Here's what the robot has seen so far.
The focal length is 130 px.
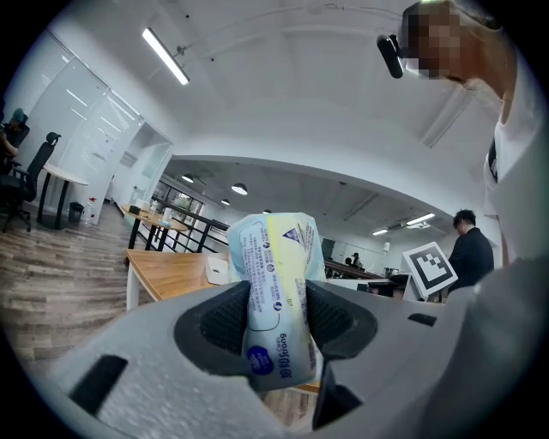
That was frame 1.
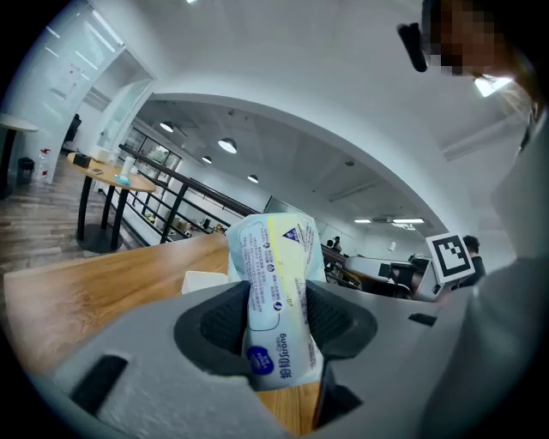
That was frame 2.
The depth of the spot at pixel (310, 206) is 6.11 meters.
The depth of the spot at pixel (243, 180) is 6.23 meters.
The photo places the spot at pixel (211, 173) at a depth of 6.12 meters.
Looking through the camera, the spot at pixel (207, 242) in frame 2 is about 0.64 meters away.
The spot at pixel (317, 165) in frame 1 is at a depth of 1.67 meters.
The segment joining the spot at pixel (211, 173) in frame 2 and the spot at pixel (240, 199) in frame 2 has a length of 2.12 meters.
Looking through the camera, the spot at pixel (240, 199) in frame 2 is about 6.15 meters away.
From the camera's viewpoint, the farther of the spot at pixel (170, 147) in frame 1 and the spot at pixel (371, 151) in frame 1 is the spot at pixel (170, 147) in frame 1.
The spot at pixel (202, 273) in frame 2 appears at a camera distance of 0.31 meters.
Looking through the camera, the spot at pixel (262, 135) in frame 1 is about 2.05 meters away.
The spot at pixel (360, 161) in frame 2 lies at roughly 1.33 meters from the camera.
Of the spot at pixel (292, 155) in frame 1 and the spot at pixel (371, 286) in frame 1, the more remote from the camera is the spot at pixel (292, 155) in frame 1.
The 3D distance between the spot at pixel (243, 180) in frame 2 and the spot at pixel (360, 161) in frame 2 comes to 5.68 meters.
